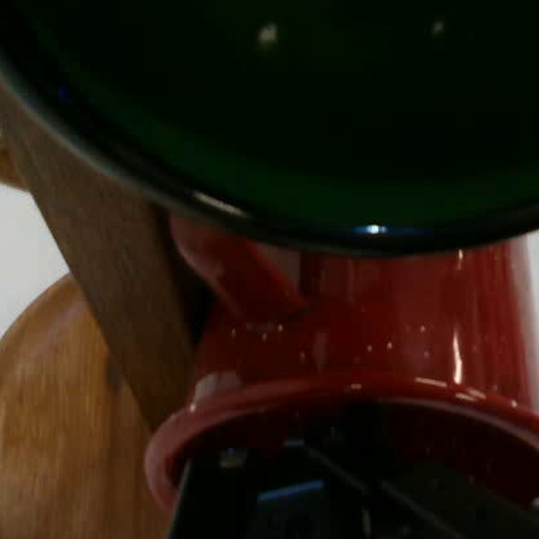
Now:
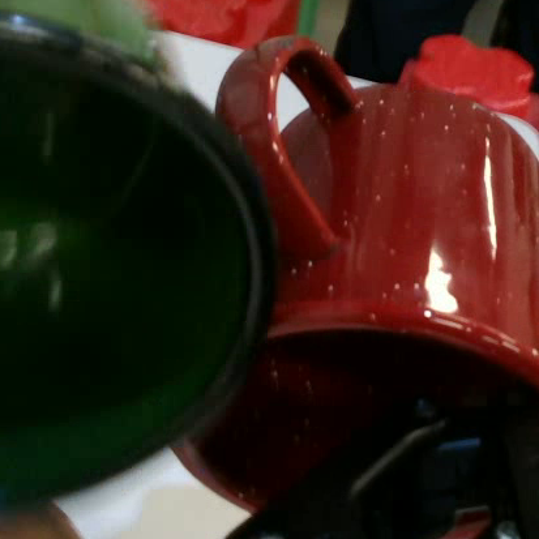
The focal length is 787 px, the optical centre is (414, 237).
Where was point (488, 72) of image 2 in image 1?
out of view
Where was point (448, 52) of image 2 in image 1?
out of view
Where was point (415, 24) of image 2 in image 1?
out of view
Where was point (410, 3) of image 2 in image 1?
out of view
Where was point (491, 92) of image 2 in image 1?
out of view
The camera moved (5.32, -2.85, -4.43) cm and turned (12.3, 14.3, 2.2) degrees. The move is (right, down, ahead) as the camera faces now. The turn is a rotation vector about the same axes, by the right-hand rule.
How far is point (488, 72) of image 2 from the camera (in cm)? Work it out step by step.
Match in image 1: out of view, so can't triangulate
Estimated depth ≈ 86.6 cm
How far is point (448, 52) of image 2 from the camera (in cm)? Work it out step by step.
Match in image 1: out of view, so can't triangulate
Estimated depth ≈ 88.0 cm
